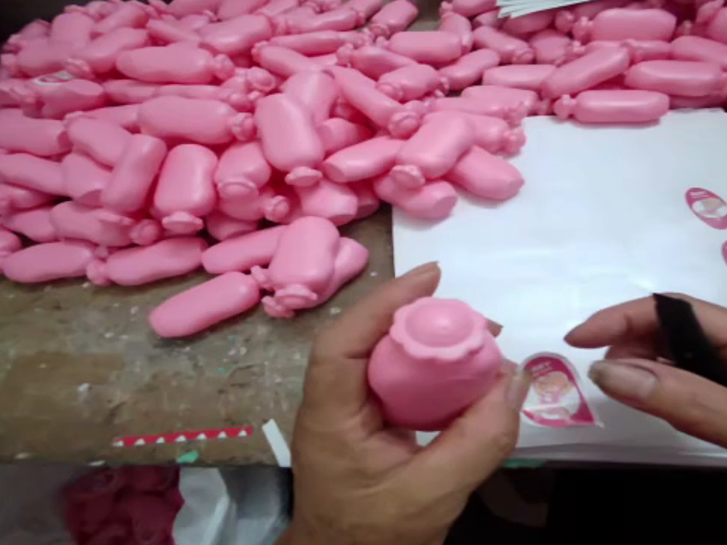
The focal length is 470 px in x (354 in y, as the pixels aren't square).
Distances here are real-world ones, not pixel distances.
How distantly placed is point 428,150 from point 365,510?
27.8 centimetres

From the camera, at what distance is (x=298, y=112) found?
335mm

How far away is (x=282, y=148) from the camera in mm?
333

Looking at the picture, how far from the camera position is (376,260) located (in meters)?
0.354

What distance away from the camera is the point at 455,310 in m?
0.126

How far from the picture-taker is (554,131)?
0.371 m

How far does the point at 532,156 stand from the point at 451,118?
0.081m

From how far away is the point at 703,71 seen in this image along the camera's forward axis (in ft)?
1.124

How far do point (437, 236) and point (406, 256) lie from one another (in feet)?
0.102

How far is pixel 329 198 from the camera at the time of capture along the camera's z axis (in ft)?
1.129

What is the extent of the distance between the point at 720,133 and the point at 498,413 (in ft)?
1.216

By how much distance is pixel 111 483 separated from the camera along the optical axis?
773 mm

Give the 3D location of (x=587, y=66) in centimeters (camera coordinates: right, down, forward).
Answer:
(18.9, -23.1, 36.5)

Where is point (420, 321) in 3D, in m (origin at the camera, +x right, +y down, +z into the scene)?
(0.016, 0.017, 0.125)

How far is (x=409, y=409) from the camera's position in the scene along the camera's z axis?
0.513ft

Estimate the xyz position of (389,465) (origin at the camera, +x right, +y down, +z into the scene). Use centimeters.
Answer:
(0.9, 7.8, 15.0)

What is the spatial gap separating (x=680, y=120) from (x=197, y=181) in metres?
0.391
